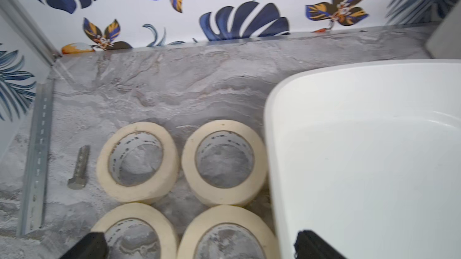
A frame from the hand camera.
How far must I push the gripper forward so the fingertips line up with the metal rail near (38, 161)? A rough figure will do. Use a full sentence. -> Measured along the approach axis, the fingertips are short of the metal rail near (38, 161) by 23 cm.
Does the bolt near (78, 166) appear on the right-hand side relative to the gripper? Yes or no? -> no
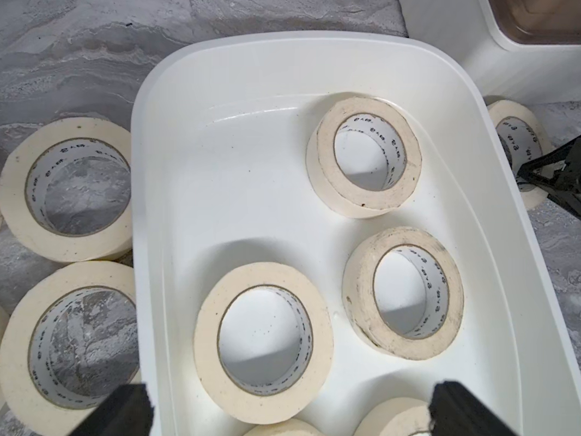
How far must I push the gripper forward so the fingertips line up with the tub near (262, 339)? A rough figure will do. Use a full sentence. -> Measured along the approach axis, the fingertips are short of the tub near (262, 339) by 18 cm.
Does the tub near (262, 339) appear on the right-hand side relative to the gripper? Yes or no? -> no
